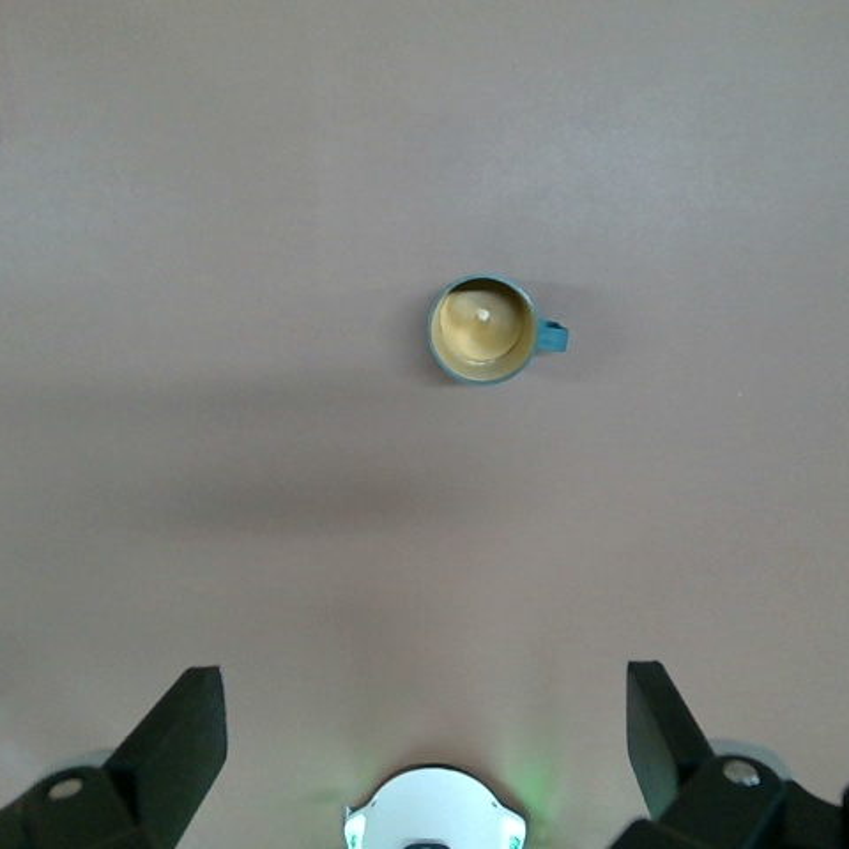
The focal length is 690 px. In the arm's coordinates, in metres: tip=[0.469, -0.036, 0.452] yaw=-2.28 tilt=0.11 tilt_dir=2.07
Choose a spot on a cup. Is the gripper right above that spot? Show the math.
Cup: at (489, 331)
Where the gripper would land: (474, 383)
Offset right in the picture ≈ 0.013 m
Offset up in the picture ≈ 0.046 m
Picture right, in the arm's axes = (cos(yaw), sin(yaw)) = (cos(-2.28), sin(-2.28)) = (-0.651, -0.759)
Picture up, in the arm's axes = (-sin(yaw), cos(yaw)) = (0.759, -0.651)
Move = offset right · picture right + offset up · picture up = 0.013 · (-0.651, -0.759) + 0.046 · (0.759, -0.651) = (0.026, -0.040) m
New position = tip + move = (0.469, -0.036) + (0.026, -0.040) = (0.495, -0.076) m
Distance to move = √(0.026² + (-0.040)²) = 0.048 m
Lined up (within 0.02 m)? 0.048 ≥ 0.02, so no
